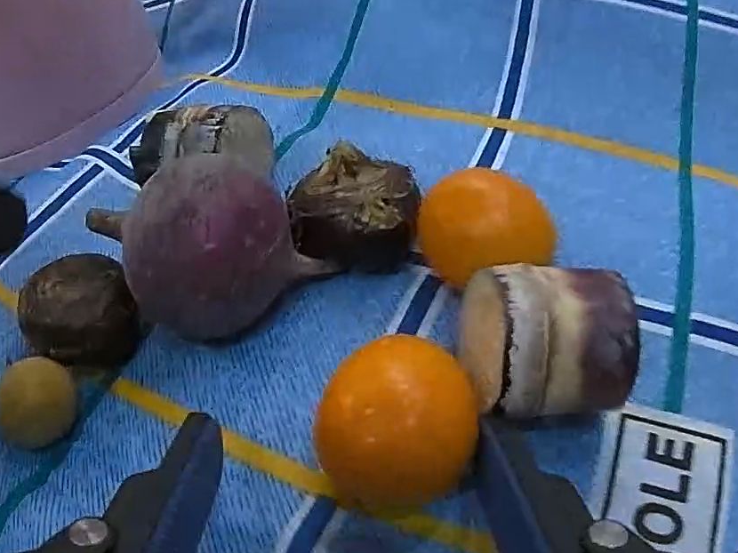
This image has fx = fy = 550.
> How wide is the orange at [398, 416] where the fingers would close on it, in centimetres? Just the number.
3.3
> What depth does the camera see the orange at [398, 416] at, in centimetres? Just the number.
10.2
